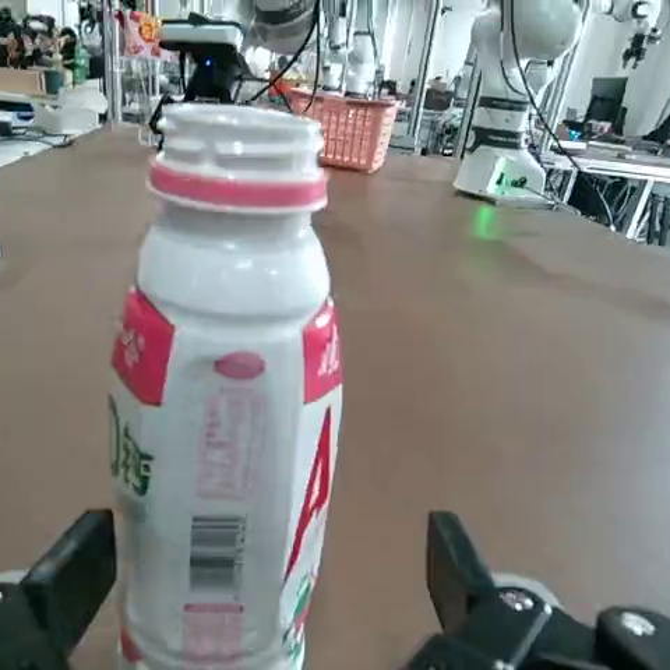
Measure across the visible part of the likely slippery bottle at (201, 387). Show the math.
Real size ≈ 5.7 cm
Endpoints: (113, 387), (341, 387)
Size in the image = 341 - 113 = 228 px
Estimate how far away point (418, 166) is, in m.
1.599
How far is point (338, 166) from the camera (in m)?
1.407
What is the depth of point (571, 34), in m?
1.063
